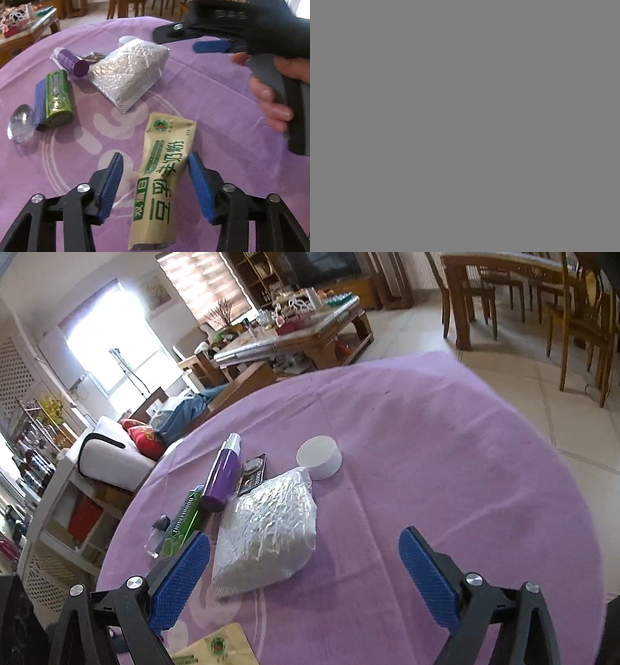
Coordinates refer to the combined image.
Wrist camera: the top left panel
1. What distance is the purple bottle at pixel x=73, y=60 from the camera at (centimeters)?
About 18.5 centimeters from the camera.
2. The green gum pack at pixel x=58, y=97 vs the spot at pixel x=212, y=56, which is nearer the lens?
That would be the green gum pack at pixel x=58, y=97.
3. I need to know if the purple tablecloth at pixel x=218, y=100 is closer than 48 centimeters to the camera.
yes
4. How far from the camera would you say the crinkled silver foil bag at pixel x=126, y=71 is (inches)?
Estimated at 7.3 inches.
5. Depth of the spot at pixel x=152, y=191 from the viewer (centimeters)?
Depth: 9.9 centimeters.
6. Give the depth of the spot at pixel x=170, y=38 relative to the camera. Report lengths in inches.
Maybe 5.3 inches.
